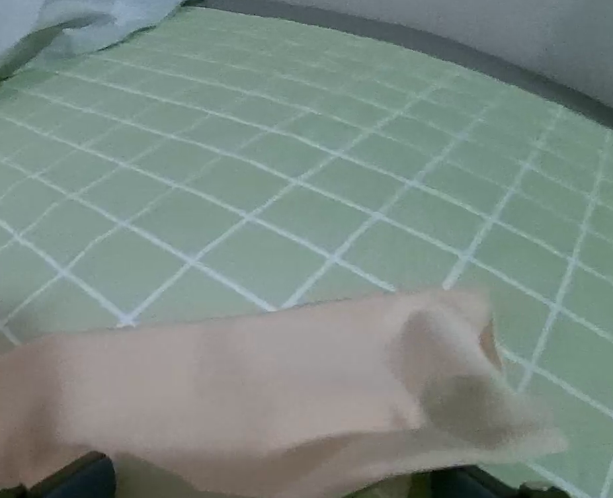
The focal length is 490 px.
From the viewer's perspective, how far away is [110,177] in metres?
0.266

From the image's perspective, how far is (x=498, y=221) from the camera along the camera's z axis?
24.7 cm

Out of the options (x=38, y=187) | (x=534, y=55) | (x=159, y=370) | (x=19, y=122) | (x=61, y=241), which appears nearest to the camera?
(x=159, y=370)

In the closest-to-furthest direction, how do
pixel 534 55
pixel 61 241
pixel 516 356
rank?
pixel 516 356, pixel 61 241, pixel 534 55

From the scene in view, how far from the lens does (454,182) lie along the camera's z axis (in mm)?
271

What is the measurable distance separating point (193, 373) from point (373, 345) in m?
0.060

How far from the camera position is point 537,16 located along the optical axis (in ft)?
1.255

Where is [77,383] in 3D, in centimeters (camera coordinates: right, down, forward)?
(-7.9, 4.4, 15.1)

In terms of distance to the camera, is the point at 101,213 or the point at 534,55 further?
the point at 534,55

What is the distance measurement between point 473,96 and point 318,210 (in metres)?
0.208

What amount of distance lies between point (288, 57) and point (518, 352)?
0.318 meters

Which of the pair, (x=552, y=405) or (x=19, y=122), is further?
(x=19, y=122)

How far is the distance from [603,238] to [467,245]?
0.094 meters

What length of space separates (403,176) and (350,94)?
10.9 cm

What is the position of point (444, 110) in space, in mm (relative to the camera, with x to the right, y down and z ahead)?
(100, -104, 342)

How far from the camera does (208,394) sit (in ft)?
0.477

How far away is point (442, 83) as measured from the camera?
0.382 metres

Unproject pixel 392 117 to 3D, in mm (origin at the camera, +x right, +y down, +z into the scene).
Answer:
(59, -91, 326)

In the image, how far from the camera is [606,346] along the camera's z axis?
189 millimetres

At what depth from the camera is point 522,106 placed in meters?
0.367

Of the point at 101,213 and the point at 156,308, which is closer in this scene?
the point at 156,308

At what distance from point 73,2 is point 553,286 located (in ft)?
1.606

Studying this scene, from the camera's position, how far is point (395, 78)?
38.3 centimetres
